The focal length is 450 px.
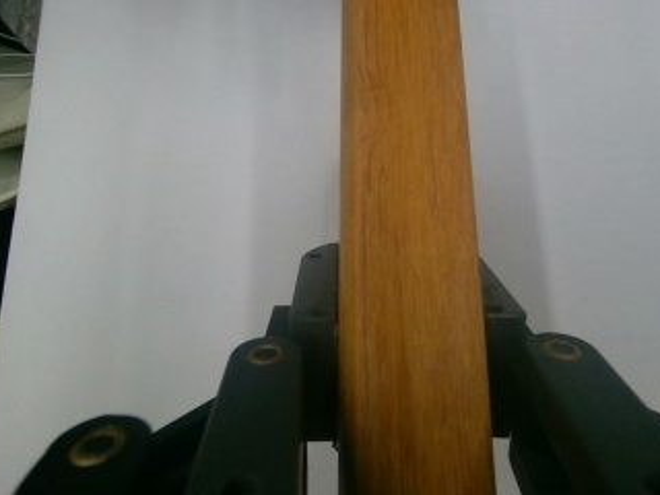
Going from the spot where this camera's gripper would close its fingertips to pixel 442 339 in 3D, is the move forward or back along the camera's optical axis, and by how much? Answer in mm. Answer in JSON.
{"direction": "back", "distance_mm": 42}

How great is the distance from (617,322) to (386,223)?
0.154 metres

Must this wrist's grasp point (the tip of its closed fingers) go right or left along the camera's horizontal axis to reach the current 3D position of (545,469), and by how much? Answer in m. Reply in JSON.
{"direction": "right", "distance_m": 0.018}

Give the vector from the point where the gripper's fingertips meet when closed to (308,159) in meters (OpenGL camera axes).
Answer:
(-0.023, 0.048, -0.102)

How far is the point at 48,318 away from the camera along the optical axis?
219 mm

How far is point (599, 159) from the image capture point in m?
0.192

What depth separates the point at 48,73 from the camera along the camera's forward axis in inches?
9.78

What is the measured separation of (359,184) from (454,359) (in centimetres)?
3.2

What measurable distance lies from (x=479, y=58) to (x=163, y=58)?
16.2cm

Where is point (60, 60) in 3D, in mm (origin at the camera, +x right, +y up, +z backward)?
(-147, 102, -249)

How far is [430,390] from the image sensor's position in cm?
6.8

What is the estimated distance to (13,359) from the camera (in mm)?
218

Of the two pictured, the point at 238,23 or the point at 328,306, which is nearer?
the point at 328,306

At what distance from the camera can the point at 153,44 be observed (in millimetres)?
242

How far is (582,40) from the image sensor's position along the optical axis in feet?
0.671

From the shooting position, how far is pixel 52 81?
0.247m

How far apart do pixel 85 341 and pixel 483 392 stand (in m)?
0.202

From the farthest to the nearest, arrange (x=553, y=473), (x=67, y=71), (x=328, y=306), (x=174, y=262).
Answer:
(x=67, y=71), (x=174, y=262), (x=328, y=306), (x=553, y=473)

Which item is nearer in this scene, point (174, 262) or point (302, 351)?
point (302, 351)

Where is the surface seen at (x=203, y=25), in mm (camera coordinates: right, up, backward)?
(-67, 117, -239)

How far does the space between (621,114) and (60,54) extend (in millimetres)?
287

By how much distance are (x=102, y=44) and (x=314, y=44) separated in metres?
0.118

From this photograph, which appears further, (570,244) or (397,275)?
(570,244)

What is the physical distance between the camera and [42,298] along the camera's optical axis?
8.73 inches

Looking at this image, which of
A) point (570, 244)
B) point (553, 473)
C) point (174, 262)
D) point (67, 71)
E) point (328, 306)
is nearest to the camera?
point (553, 473)

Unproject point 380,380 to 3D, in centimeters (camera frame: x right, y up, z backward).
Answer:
(0.8, -2.0, -6.8)

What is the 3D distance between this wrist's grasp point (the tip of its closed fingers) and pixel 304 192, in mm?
107
